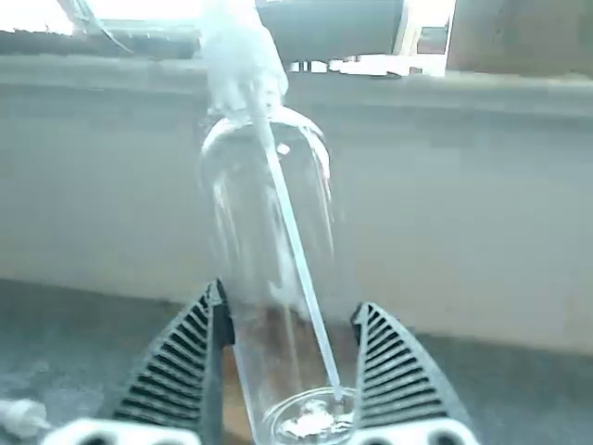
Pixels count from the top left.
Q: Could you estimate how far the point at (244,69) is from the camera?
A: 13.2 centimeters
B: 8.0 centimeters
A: A
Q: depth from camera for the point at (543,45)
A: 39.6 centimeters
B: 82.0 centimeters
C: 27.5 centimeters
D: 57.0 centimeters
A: A
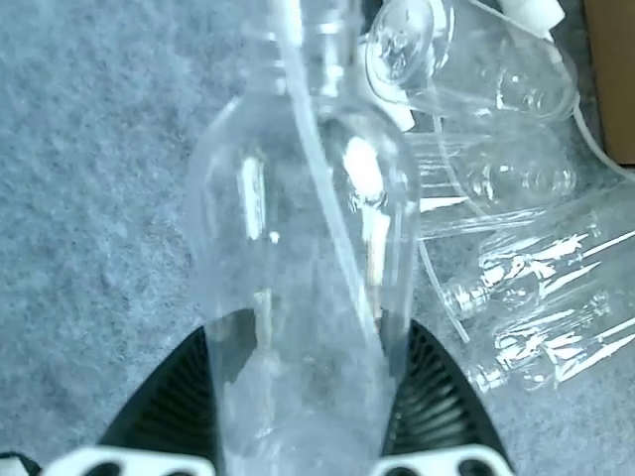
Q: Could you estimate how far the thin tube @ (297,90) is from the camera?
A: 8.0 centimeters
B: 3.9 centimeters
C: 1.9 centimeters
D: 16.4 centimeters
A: D
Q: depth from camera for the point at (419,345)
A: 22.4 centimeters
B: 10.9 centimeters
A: B
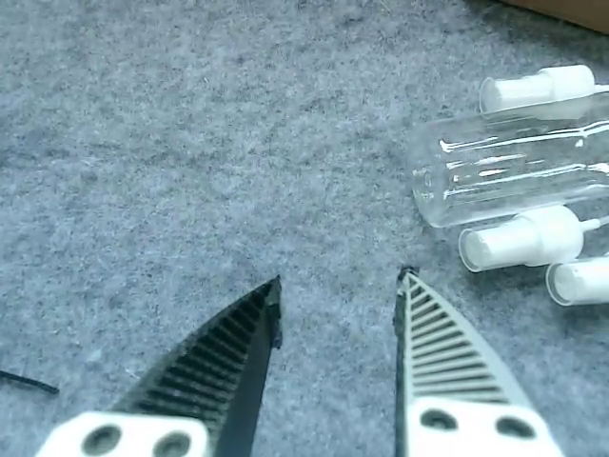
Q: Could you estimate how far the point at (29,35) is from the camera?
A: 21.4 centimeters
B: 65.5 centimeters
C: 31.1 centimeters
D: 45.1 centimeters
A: A
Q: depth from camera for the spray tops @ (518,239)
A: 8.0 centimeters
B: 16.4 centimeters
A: B
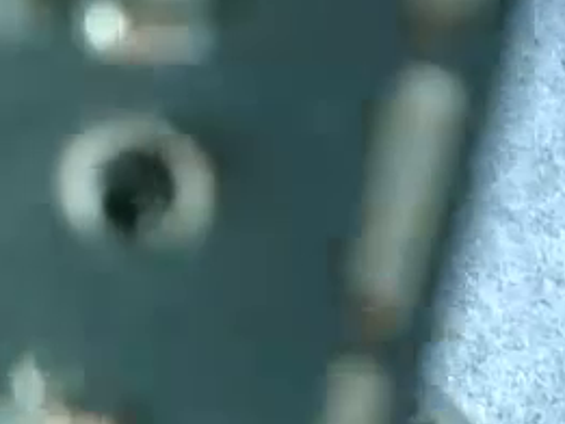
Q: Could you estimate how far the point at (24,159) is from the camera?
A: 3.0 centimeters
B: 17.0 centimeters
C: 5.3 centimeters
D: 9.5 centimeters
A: C
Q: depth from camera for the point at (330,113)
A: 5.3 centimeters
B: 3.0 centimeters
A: A
